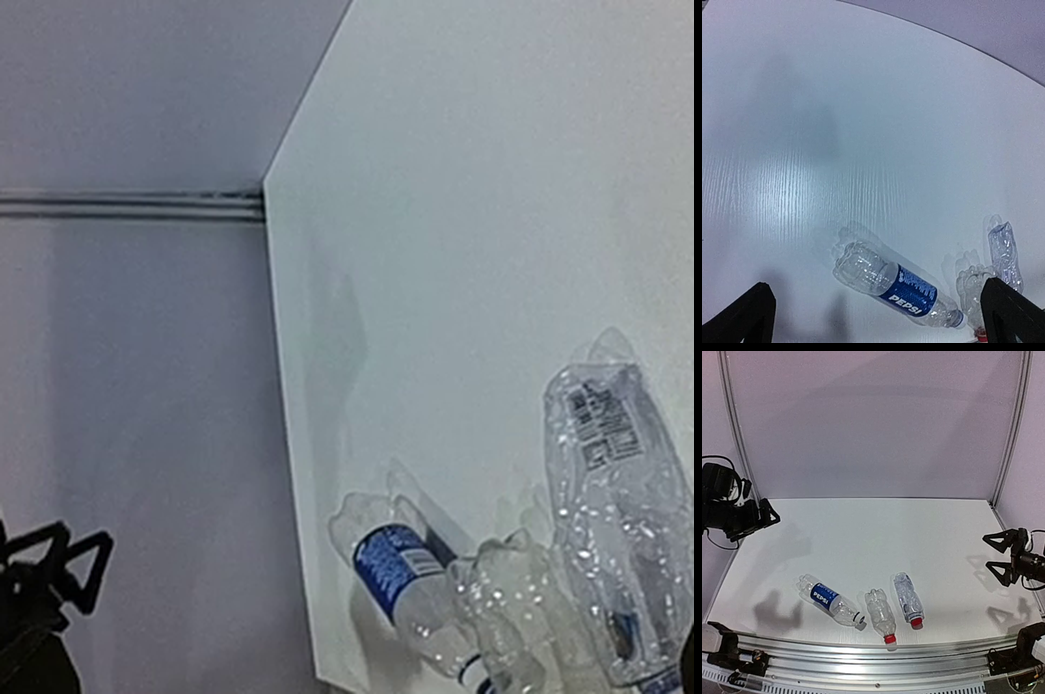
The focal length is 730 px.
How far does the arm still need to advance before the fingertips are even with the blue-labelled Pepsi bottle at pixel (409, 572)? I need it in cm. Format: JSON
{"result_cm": 29}

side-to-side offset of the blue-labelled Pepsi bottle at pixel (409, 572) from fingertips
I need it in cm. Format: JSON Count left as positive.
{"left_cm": -4}

